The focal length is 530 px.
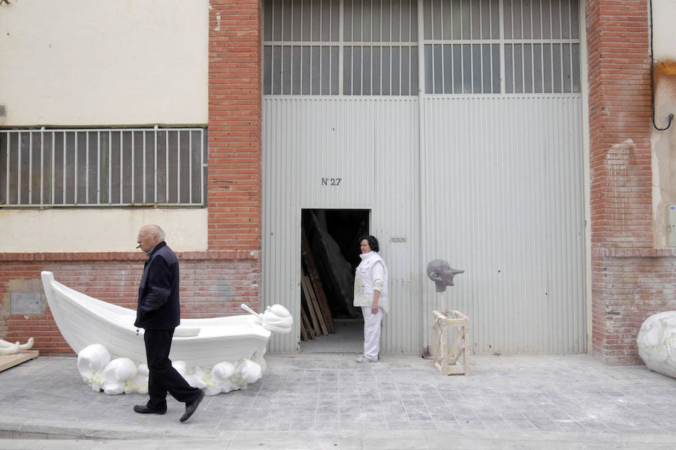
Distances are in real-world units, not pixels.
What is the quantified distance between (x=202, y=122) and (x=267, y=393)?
3869 mm

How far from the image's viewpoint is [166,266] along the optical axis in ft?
16.4

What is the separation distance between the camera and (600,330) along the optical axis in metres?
7.25

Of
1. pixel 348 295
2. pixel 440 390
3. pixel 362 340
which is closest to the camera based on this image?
pixel 440 390

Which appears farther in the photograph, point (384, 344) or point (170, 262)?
point (384, 344)

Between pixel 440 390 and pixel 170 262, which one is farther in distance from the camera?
pixel 440 390

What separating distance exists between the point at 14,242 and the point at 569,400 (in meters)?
7.47

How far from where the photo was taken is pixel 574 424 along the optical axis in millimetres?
4910

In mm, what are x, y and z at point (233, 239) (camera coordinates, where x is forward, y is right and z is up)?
(7324, -1450, -204)

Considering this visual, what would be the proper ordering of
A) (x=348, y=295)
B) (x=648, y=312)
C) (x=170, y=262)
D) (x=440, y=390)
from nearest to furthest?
(x=170, y=262) → (x=440, y=390) → (x=648, y=312) → (x=348, y=295)

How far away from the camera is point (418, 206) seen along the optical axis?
7.83 meters

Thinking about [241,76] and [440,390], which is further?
[241,76]

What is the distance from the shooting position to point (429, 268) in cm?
710

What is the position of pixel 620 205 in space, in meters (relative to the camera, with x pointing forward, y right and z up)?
(7.22, 3.87, 0.26)

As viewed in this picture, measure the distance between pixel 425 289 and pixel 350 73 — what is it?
345 cm

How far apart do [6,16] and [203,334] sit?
5564 millimetres

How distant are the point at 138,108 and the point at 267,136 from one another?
1866 mm

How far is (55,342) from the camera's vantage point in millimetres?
7402

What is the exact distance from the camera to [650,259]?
23.5 ft

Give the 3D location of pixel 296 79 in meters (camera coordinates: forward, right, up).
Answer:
(7.99, -0.63, 2.22)

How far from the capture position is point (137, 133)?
7547 mm

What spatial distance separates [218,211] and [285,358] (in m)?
2.31

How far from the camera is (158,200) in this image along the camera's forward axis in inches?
296
